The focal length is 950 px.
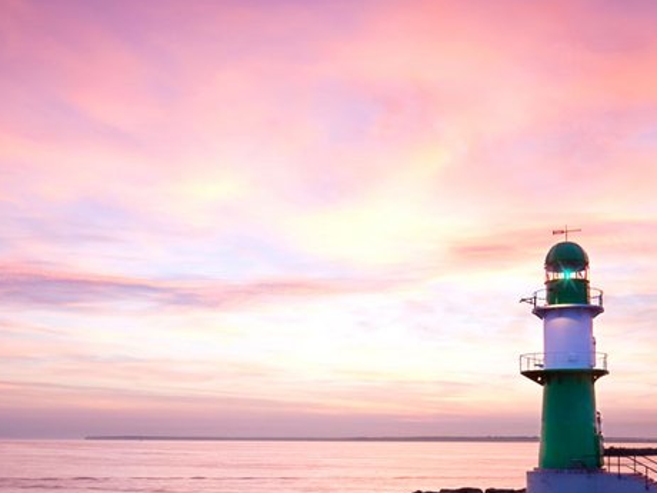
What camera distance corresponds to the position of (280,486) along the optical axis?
6756 centimetres

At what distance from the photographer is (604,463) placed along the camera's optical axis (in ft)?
95.0

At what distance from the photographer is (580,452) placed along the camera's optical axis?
2878 cm

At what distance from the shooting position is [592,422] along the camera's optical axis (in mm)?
28860

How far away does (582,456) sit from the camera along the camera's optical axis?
28752 mm

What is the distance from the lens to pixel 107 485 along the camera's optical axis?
222 ft

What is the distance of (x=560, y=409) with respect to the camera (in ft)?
95.1

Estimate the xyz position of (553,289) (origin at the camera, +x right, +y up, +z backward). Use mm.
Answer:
(7078, -1381, -29667)

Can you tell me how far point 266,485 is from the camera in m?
69.1

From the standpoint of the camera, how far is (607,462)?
2926cm
